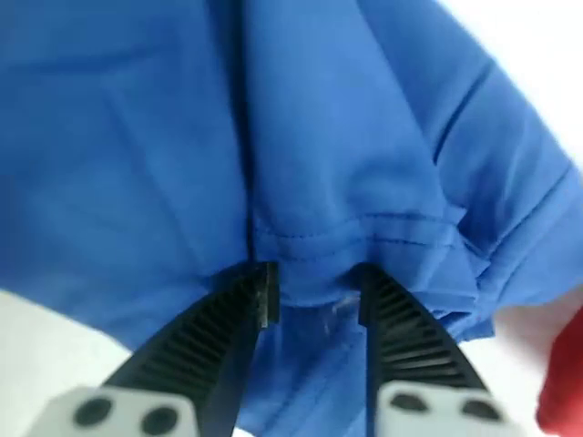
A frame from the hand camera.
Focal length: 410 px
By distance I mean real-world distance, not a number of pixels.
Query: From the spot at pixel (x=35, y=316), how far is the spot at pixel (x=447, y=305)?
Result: I'd say 13.8 cm.
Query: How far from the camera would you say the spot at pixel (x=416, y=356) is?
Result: 9.0 cm, roughly.
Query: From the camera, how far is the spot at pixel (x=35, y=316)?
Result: It's 14.1 cm away.
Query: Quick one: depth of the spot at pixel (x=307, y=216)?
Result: It's roughly 11.9 cm from the lens.
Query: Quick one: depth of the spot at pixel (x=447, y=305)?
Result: 12.9 cm.
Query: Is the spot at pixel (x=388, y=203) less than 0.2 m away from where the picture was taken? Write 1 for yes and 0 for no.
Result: 1
